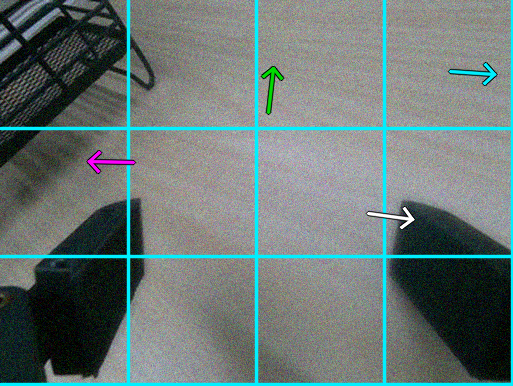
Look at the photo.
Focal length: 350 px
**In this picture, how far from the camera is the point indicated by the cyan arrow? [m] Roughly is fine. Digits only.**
0.14

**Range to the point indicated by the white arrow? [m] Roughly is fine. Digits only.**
0.08

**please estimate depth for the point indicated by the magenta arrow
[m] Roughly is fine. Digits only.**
0.18

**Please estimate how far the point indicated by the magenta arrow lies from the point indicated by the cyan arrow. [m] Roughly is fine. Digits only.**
0.19

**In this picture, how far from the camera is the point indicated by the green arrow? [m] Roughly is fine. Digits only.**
0.18

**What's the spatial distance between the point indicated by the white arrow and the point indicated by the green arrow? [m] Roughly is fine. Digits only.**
0.12

